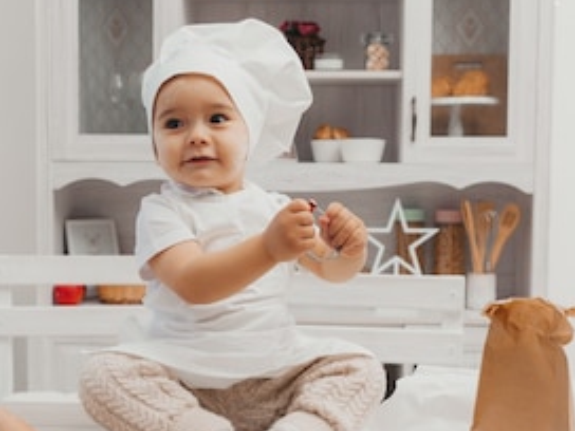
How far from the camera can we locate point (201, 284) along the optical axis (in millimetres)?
1070

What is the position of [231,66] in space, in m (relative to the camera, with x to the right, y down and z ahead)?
(-0.07, -0.18, 1.21)

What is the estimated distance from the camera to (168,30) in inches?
101

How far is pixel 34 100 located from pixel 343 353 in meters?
1.89

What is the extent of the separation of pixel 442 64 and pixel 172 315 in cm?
157

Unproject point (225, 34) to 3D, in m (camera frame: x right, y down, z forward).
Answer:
(-0.08, -0.23, 1.24)

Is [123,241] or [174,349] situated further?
[123,241]

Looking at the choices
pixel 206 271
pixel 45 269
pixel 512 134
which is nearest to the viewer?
pixel 206 271

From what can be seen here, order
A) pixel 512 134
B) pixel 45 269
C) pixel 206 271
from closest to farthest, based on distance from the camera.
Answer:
pixel 206 271, pixel 45 269, pixel 512 134

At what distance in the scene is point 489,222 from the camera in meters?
2.68

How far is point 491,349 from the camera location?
1062mm

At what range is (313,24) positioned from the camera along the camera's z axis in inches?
105

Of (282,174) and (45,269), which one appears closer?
(45,269)

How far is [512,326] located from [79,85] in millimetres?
1767

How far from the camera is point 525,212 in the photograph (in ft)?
9.08

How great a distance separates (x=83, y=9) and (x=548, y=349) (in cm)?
186

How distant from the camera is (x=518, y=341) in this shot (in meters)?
1.04

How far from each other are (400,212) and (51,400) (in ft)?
4.44

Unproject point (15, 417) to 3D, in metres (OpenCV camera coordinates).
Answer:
(-0.32, 0.24, 1.16)

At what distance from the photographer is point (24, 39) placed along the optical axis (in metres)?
2.90

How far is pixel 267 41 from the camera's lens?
1257mm

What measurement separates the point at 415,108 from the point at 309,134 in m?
0.34
